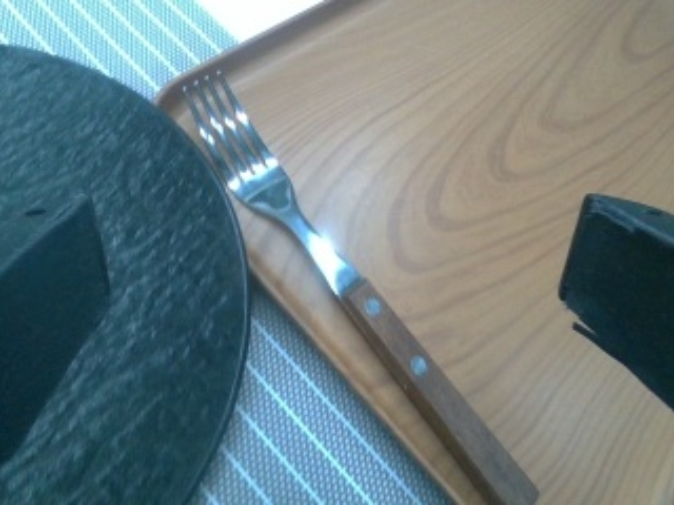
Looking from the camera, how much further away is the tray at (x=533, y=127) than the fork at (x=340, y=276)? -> About 0.063 m.
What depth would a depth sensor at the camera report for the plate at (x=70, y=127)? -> About 0.171 m.
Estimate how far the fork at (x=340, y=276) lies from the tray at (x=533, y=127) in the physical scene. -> About 0.140 m.
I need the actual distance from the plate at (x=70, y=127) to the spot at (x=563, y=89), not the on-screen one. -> About 0.248 m.
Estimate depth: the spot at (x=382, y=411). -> About 0.165 m.
